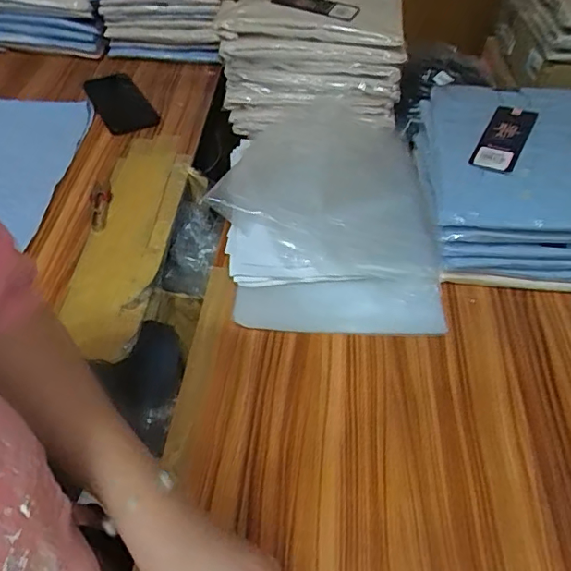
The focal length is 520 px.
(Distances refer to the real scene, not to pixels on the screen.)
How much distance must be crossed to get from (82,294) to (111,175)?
0.239 metres

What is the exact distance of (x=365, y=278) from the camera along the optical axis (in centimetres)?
59.8

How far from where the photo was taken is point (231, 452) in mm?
476

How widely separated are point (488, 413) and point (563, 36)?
479 mm

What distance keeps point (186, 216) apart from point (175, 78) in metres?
0.373

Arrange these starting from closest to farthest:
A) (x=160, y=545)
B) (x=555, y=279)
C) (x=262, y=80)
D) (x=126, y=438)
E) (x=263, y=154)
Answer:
(x=160, y=545) → (x=126, y=438) → (x=555, y=279) → (x=263, y=154) → (x=262, y=80)

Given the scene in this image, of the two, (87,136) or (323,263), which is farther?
(87,136)

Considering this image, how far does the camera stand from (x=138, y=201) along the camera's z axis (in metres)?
0.712

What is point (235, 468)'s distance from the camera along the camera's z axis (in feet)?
1.528

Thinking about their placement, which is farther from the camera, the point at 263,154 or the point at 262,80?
the point at 262,80

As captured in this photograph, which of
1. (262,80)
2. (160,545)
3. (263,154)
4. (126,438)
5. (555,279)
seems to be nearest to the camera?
(160,545)

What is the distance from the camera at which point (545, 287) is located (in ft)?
1.971

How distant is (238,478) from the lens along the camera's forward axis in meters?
0.461

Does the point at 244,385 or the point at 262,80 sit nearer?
the point at 244,385

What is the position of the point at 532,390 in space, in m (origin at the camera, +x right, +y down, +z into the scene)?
(0.247, 0.105, 0.520)

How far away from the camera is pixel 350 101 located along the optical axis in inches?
30.97

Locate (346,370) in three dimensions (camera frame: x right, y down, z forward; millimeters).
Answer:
(62, 87, 527)

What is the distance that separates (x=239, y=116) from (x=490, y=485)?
612 mm

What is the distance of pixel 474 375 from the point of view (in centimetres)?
53.6

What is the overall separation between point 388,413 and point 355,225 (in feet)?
0.744

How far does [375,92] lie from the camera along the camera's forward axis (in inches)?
30.50

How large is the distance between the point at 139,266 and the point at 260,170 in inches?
7.67

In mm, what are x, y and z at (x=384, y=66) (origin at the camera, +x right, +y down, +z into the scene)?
(139, -306, 729)
